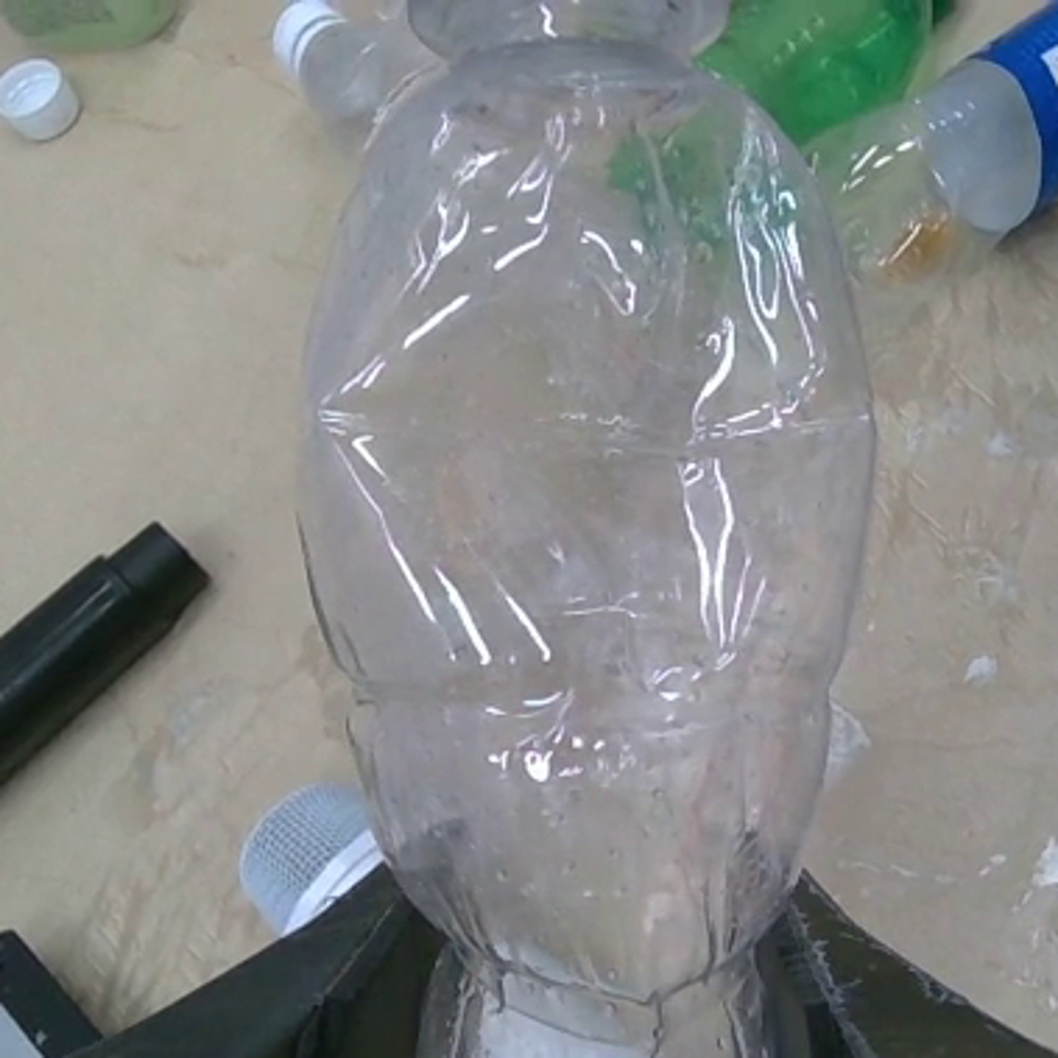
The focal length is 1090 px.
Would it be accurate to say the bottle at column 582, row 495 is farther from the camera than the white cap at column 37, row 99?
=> no
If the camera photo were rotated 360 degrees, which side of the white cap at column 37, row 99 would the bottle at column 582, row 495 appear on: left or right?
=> right
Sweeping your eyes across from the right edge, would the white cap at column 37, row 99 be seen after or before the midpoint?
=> after
